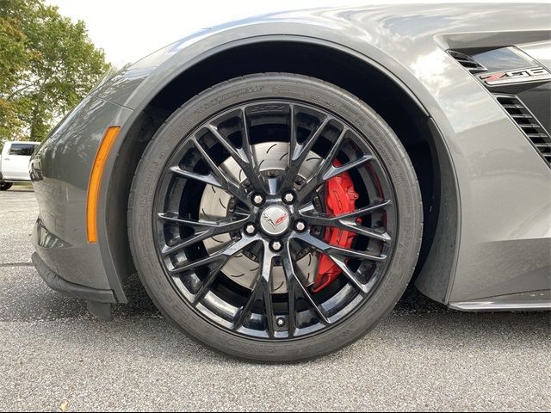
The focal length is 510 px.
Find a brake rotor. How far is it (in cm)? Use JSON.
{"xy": [221, 211], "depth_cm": 121.7}
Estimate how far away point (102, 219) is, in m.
1.119
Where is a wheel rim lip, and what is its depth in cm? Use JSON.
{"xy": [290, 227], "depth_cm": 113.7}
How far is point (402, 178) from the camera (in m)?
1.104
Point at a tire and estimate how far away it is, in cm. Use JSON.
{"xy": [386, 169], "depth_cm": 110.9}
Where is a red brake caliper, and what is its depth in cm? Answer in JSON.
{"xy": [335, 236], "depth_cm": 121.4}
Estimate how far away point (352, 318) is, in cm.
112.5
